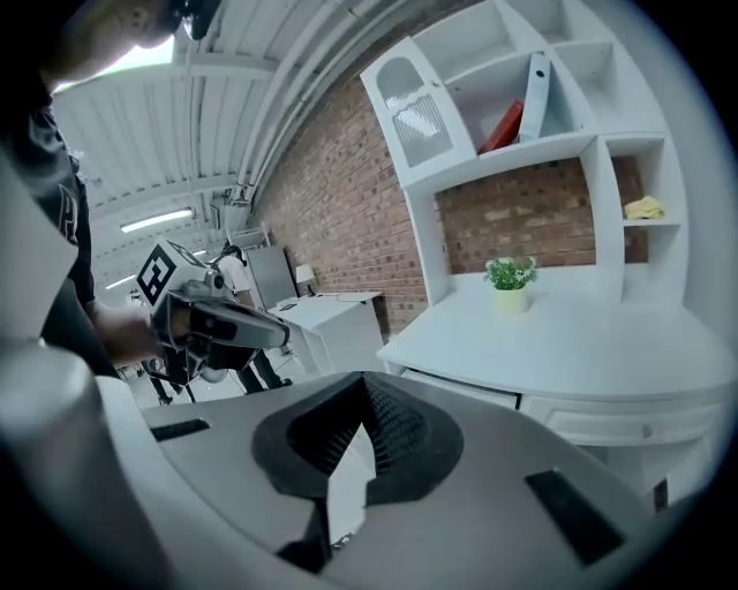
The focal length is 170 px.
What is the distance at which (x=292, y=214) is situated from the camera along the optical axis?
1.965 metres

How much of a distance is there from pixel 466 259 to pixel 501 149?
22.24 inches

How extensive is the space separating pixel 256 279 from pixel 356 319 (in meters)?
1.658

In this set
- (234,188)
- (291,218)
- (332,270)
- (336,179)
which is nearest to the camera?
(336,179)

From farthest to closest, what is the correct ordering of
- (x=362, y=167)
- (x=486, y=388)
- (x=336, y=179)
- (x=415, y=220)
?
(x=336, y=179)
(x=362, y=167)
(x=415, y=220)
(x=486, y=388)

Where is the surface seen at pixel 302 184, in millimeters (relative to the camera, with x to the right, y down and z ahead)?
(-659, -1103, 1630)

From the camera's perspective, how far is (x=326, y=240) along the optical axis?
1.637 m

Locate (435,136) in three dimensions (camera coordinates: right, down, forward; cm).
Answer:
(24.6, -53.4, 46.9)

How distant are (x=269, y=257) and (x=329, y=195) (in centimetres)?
132.8

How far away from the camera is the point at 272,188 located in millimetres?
2160

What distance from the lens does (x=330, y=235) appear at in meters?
1.580

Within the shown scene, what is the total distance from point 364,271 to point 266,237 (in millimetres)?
2220

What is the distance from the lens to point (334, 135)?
1.132 meters

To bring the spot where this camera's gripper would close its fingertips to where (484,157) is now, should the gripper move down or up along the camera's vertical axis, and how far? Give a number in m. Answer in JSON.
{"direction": "up", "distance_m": 0.471}

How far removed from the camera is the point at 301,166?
1.548 meters

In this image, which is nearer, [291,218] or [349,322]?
[349,322]

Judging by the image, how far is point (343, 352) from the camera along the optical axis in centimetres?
109.3

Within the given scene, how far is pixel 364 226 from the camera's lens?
125.3 centimetres

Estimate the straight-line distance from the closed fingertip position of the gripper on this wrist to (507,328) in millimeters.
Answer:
527

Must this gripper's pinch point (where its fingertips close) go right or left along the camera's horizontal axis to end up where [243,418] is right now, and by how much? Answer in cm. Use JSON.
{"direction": "left", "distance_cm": 3.6}

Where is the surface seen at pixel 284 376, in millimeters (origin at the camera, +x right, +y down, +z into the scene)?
(-928, 1008, 1780)

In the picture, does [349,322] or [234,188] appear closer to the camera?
[349,322]

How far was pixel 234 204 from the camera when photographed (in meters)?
2.513

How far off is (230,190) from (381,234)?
3.302 meters

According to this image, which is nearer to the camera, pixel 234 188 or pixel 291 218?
pixel 291 218

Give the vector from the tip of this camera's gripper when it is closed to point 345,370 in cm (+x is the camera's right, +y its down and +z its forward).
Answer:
(-12.4, 49.3, 98.9)

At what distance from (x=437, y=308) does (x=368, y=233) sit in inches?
31.23
